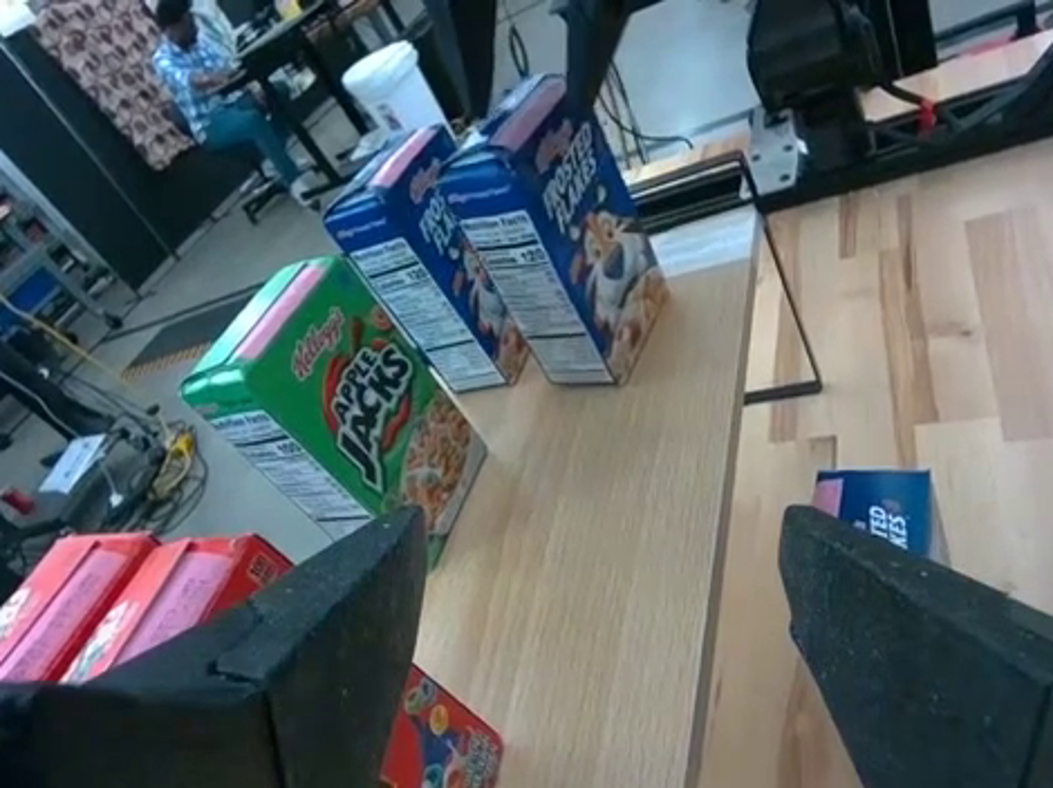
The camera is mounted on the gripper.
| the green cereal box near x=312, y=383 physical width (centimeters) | 8.1 |
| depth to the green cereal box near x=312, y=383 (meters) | 0.274 |
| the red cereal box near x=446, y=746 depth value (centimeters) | 21.6 |
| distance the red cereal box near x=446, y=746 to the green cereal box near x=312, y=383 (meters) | 0.137 |
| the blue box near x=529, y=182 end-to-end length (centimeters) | 13.2 |
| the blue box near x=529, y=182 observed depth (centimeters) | 29.5 |
